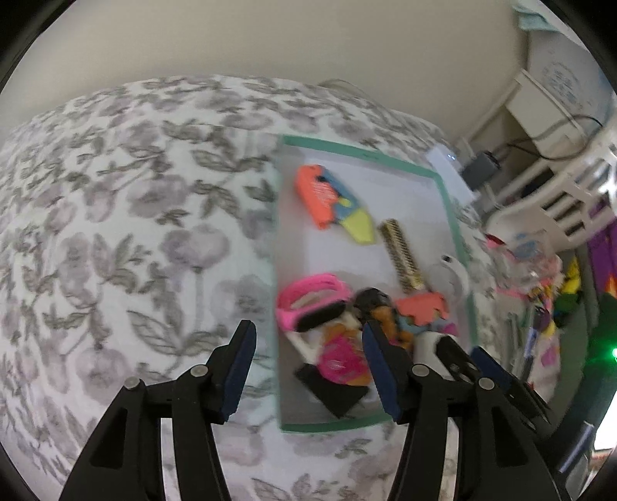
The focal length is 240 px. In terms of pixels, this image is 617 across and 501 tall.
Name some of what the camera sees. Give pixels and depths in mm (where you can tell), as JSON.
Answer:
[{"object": "pink band", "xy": [309, 297]}, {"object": "floral bedspread", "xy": [116, 231], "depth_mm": 191}]

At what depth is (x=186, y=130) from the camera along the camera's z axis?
0.251 metres

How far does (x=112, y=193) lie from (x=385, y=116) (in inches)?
18.19

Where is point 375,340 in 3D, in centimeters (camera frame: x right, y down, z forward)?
(3.0, 3.3, 9.9)

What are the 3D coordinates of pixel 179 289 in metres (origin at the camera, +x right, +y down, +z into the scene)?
(-0.116, 0.022, 0.194)

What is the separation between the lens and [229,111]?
11.04 inches

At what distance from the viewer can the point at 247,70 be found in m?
0.331

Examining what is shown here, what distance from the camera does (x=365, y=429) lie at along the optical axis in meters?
0.188

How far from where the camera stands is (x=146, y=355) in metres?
0.165

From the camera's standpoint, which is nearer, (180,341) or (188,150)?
(180,341)

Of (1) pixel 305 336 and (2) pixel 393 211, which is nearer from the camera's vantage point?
(1) pixel 305 336

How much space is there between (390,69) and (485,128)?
1.009ft

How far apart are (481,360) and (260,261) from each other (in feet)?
0.747

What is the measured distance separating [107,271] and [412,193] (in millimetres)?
388

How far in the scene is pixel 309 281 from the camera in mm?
208

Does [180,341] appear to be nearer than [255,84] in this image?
Yes

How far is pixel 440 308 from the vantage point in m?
0.225

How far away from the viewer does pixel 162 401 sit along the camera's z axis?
0.060 meters
